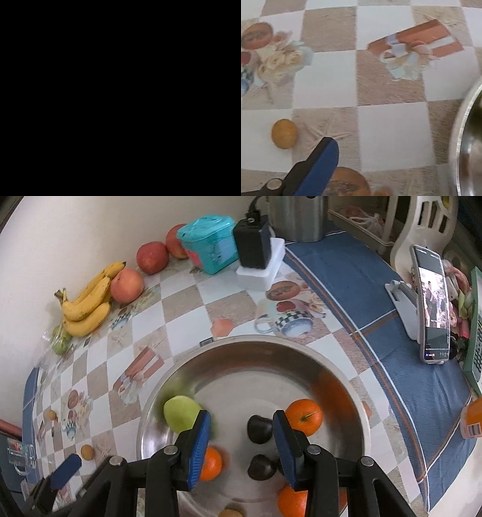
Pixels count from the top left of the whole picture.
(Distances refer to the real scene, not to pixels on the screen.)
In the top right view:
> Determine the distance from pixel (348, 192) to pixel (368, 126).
Around 62mm, point to point.
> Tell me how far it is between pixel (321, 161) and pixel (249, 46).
It comes to 203mm.
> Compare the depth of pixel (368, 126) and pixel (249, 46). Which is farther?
Pixel (249, 46) is farther.
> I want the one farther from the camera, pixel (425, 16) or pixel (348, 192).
Pixel (425, 16), I'd say.
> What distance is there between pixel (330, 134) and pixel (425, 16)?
~166mm
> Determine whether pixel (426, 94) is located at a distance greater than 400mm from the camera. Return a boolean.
false
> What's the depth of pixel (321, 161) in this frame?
The depth is 97mm.
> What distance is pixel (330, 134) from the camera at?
It's roughly 195mm from the lens.
